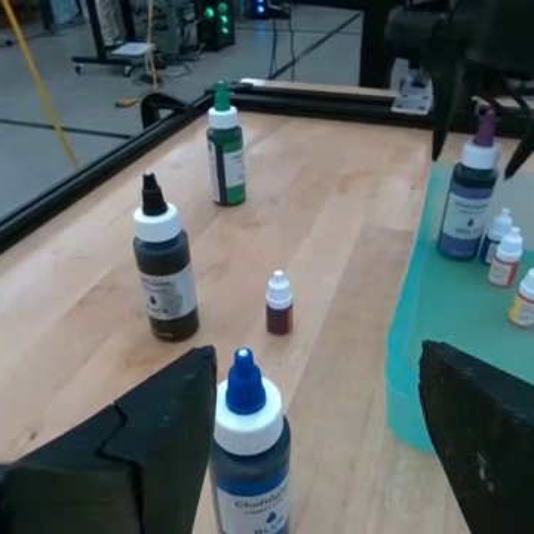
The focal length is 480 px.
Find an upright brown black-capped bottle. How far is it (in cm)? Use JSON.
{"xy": [163, 267], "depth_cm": 31.5}
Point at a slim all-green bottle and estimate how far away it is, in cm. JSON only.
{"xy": [226, 146], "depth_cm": 46.6}
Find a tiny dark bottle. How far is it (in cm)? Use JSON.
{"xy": [278, 301], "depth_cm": 34.1}
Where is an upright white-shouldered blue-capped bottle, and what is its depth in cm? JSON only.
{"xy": [246, 439], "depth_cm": 18.0}
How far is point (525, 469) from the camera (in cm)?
6.8
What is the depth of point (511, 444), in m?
0.072
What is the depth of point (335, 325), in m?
0.364
